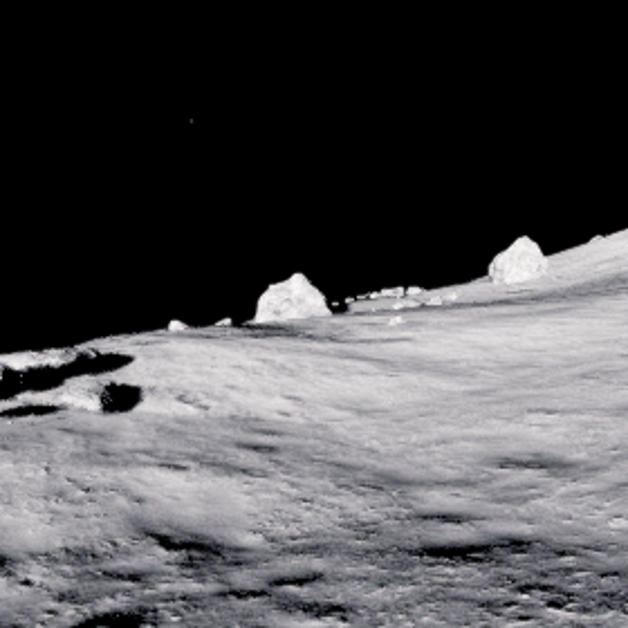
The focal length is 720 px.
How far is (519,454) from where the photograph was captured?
9067mm

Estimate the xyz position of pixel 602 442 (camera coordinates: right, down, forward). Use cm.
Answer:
(367, 160, 903)

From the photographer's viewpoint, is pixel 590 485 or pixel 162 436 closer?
pixel 590 485

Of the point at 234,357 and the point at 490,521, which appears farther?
the point at 234,357

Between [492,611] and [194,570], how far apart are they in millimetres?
2544

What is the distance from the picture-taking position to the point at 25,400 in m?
13.6

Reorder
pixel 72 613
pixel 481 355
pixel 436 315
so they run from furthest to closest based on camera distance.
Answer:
pixel 436 315, pixel 481 355, pixel 72 613

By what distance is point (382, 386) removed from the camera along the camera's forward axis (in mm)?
13386

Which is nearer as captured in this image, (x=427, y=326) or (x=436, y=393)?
(x=436, y=393)

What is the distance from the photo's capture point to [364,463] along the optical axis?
30.4 ft

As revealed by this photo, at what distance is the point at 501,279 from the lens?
132ft

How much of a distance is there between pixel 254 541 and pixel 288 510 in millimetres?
744

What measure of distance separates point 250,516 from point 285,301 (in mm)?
25239

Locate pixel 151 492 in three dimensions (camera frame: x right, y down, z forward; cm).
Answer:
(-169, 185, 805)

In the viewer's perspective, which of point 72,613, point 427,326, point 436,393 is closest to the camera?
point 72,613

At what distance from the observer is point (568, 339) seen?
52.0 ft

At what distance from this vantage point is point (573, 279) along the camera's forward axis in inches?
1420

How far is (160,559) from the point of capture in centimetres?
659

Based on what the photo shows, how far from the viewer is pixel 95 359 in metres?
14.7

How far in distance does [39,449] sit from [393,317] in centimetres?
1342

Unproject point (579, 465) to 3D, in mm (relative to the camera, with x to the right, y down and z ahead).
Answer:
(3132, 1741, 8404)

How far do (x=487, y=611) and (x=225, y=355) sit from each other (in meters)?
11.3

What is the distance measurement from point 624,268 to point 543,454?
2923cm
